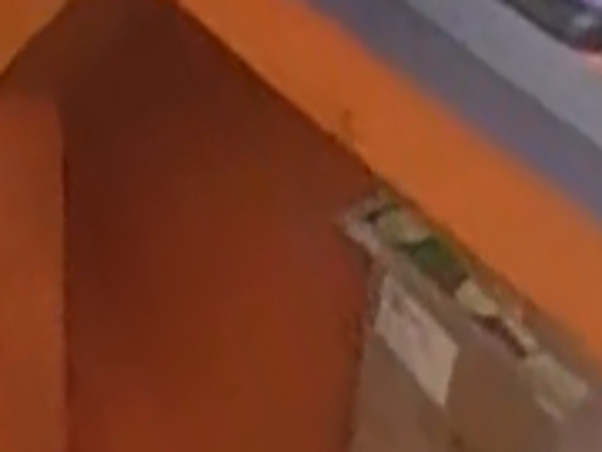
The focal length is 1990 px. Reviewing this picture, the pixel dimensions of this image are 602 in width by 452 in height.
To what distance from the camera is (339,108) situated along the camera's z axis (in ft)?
1.787

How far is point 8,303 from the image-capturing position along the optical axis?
827 millimetres

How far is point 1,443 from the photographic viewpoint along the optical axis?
878 mm

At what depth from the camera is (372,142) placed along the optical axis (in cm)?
52.6

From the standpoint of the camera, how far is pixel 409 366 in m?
0.970

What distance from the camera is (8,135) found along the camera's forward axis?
31.29 inches

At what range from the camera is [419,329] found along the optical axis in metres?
0.953

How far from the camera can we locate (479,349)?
0.918 metres
